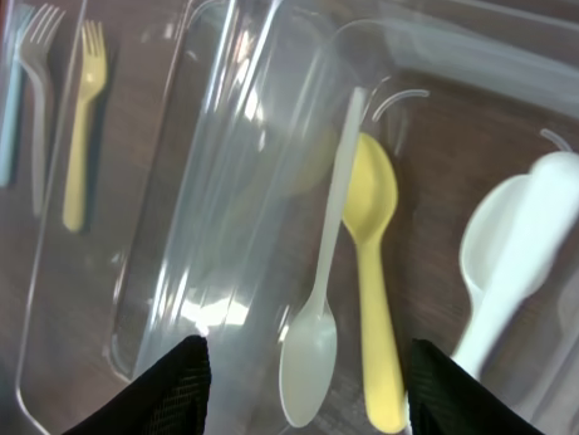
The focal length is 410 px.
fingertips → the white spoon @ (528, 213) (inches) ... 5.4
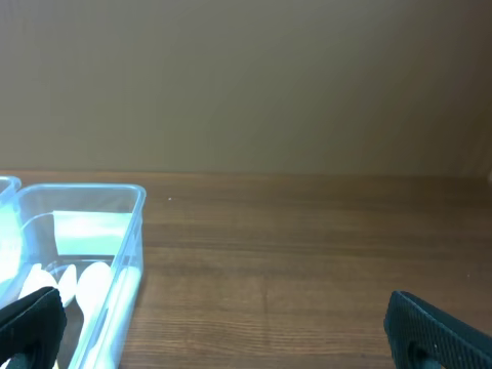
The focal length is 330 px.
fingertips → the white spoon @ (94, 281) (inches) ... 11.4
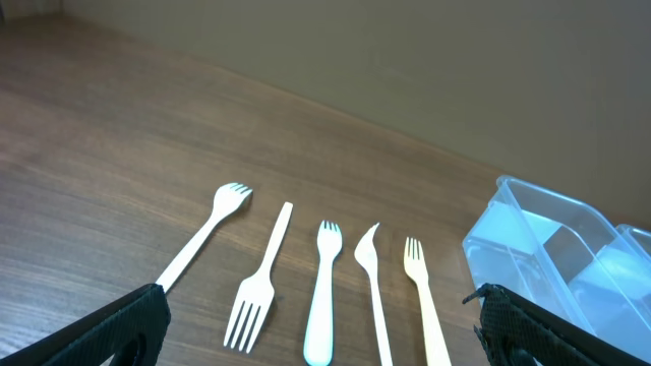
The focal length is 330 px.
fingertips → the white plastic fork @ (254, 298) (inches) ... 7.3
